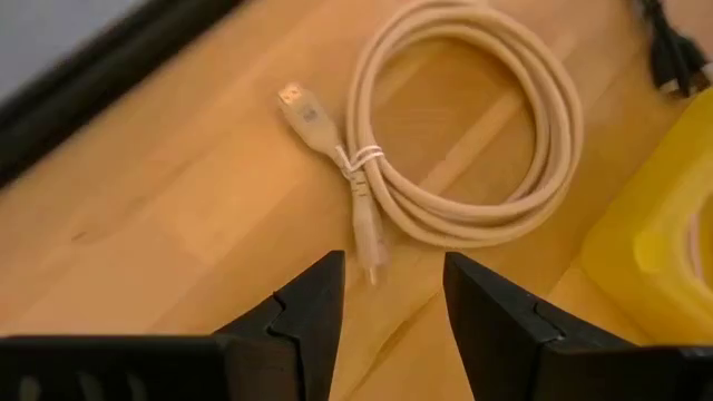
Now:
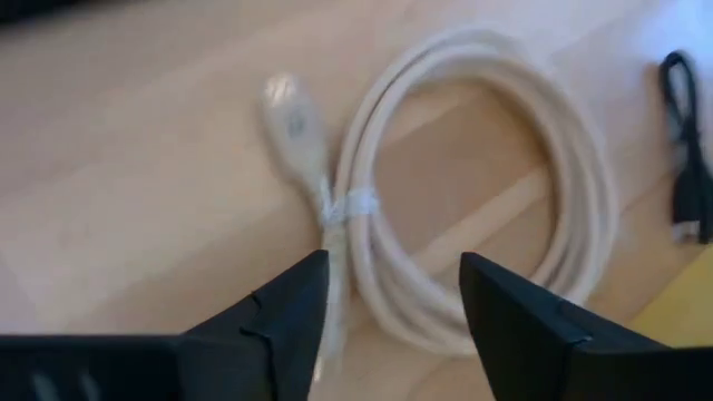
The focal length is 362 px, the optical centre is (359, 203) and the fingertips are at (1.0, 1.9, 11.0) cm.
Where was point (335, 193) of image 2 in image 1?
[349, 152]
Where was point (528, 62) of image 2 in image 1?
[477, 10]
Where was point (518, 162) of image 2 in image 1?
[491, 88]
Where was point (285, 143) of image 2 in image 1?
[305, 129]
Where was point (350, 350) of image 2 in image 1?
[394, 258]
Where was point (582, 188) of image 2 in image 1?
[548, 97]
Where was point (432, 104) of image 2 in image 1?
[406, 67]
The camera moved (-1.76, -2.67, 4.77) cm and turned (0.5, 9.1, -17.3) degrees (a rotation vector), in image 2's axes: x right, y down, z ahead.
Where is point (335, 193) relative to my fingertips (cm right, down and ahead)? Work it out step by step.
Same point in image 1: (349, 152)
Lens distortion: small
Corrected for the turn = (349, 152) rotated by (-0.5, -9.1, 17.3) degrees = (307, 145)
Disparity in y = 145 - 193 = -48 px
Pixels from centre = 145 - 203 = -58 px
Depth = (focal length * move down - pixels from centre * move ahead) / disparity = (362 * (-2.67) - (-58) * 4.77) / (-48) = (-966.54 - (-276.66)) / (-48) = -689.88 / (-48) = 14.4 cm
Right of the camera = (x - centre x) * depth / focal length = (335 - 359) * 14.4 / 362 = -1.0 cm
Down from the camera = (y - centre y) * depth / focal length = (193 - 203) * 14.4 / 362 = -0.4 cm
Offset = (right, down, depth) - fingertips = (-1.0, -0.4, 14.4) - (1.0, 1.9, 11.0) = (-2.0, -2.3, 3.4) cm
Between the fingers? no
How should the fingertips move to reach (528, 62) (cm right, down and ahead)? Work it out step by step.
Same point in image 1: (477, 10)
Lens distortion: small
Corrected for the turn = (477, 10) rotated by (-0.5, -9.1, 17.3) degrees = (465, 56)
Disparity in x = 465 - 528 = -63 px
Pixels from centre = 465 - 359 = 106 px
Depth = (focal length * move right - pixels from centre * move ahead) / disparity = (362 * (-1.76) - 106 * 4.77) / (-63) = (-637.12 - 505.62) / (-63) = -1142.74 / (-63) = 18.1 cm
Right of the camera = (x - centre x) * depth / focal length = (528 - 359) * 18.1 / 362 = 8.5 cm
Down from the camera = (y - centre y) * depth / focal length = (62 - 203) * 18.1 / 362 = -7.1 cm
Offset = (right, down, depth) - fingertips = (8.5, -7.1, 18.1) - (1.0, 1.9, 11.0) = (7.5, -9.0, 7.1) cm
Between the fingers? no
